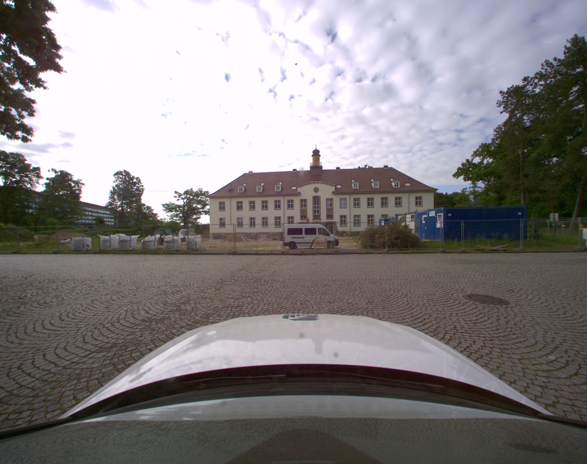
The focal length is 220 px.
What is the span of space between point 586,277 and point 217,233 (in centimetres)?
5250

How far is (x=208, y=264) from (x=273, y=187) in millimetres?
43400

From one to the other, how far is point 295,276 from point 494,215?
18.2m

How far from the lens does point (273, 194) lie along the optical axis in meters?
49.3

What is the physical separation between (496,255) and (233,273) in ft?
45.5

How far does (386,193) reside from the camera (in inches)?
1874

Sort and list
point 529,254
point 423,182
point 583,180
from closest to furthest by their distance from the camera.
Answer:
point 529,254
point 583,180
point 423,182

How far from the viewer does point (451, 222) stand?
1719 cm

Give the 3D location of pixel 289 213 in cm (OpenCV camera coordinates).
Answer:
(-190, -372, 4970)

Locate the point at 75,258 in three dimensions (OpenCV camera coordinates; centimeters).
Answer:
(-1393, 170, 1380)

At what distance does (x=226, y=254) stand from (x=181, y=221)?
72.5m

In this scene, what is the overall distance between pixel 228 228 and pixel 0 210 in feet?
230

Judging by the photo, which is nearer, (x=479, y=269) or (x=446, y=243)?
(x=479, y=269)

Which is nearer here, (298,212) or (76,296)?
(76,296)

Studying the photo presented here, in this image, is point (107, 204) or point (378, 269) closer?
point (378, 269)

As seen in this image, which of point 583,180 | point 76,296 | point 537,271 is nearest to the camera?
point 76,296

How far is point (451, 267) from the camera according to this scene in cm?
827

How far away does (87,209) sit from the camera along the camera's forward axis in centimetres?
6976

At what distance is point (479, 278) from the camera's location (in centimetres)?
659

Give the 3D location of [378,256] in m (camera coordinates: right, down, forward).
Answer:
(4.56, 1.45, 12.44)

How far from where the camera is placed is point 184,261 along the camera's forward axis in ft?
37.8

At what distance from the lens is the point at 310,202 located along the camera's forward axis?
4922 centimetres

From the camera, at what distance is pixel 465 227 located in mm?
17140
